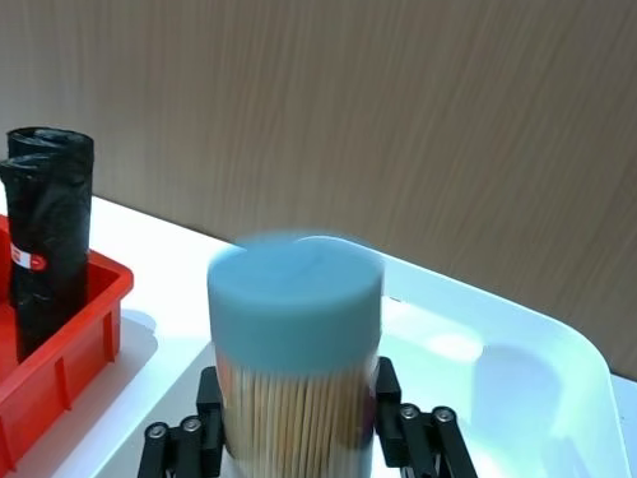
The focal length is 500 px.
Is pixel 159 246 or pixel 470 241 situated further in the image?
pixel 159 246

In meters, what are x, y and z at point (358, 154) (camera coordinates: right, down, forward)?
(0.034, -0.072, 0.427)

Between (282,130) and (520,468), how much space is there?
1.011 ft

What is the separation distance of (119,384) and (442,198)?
29.0 cm

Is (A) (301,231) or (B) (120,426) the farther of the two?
(A) (301,231)

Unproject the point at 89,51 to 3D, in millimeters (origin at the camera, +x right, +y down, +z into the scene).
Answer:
(-213, -175, 447)

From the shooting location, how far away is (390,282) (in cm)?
33.8

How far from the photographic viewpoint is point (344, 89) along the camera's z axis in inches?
15.85

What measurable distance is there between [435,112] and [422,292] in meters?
0.146

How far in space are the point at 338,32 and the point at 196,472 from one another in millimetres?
339

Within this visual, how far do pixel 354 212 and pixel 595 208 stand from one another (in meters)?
0.189

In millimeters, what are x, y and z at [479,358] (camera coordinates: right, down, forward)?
(106, 79, 340)

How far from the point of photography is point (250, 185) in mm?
472

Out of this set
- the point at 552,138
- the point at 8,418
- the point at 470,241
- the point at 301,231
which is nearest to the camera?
the point at 8,418

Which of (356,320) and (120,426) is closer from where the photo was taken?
(356,320)

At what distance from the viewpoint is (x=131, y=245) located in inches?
18.83

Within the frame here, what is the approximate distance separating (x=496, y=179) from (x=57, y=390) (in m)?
0.348

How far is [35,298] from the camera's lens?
0.985ft

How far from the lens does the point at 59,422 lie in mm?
312

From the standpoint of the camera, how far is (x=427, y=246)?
0.453m

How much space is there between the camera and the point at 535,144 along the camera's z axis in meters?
0.384

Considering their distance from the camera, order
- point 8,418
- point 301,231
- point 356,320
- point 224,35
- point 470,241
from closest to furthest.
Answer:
1. point 356,320
2. point 8,418
3. point 224,35
4. point 470,241
5. point 301,231

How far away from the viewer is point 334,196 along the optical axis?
0.453 m
